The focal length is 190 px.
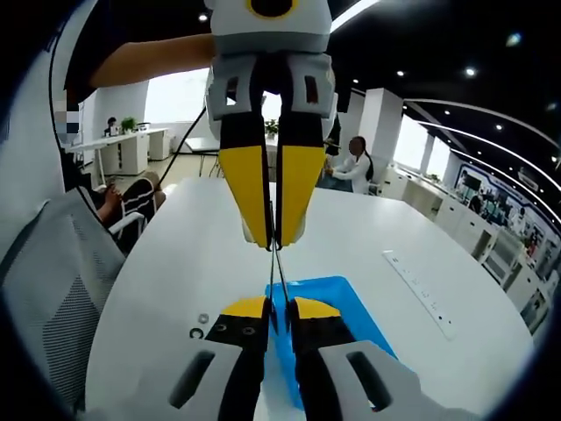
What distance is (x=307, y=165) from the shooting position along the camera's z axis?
0.273 ft

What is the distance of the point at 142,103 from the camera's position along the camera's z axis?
9.981 feet

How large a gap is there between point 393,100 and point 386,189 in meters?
2.265

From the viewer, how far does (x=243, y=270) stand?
0.307m

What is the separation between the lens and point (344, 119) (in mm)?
4025

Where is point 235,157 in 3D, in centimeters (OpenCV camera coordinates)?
(-2.1, -2.7, 8.1)

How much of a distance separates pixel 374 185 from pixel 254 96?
2375 mm

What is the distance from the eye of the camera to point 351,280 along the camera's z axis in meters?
0.326

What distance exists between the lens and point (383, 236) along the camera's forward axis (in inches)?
20.17

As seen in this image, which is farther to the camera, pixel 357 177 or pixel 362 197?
pixel 357 177

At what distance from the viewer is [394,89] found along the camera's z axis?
2912mm

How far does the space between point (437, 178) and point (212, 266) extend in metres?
5.955

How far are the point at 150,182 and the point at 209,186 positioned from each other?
0.533 metres

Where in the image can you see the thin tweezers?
(274, 257)

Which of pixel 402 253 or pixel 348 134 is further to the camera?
pixel 348 134

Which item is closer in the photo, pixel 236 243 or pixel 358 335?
pixel 358 335

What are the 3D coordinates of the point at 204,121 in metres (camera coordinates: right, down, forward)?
(-1.809, -2.193, 3.699)

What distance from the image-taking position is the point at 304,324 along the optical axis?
7.6 centimetres
